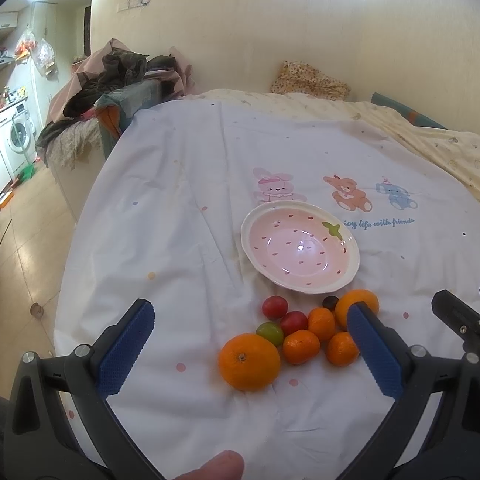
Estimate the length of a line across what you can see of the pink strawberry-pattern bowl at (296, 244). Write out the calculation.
Actual size ≈ 20.0 cm
Opposite edges: (240, 228), (359, 265)
Apparent size = √((359 - 240)² + (265 - 228)²) = 125 px
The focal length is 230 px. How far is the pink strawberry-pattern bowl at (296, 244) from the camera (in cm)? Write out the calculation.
Depth = focal length × actual size / apparent size = 230 × 20.0 / 125 = 36.8 cm
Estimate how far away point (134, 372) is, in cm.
18.3
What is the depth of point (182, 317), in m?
0.249
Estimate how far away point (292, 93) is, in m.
1.113
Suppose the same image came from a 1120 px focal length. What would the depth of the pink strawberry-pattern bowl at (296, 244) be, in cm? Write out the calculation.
Depth = focal length × actual size / apparent size = 1120 × 20.0 / 125 = 179.2 cm
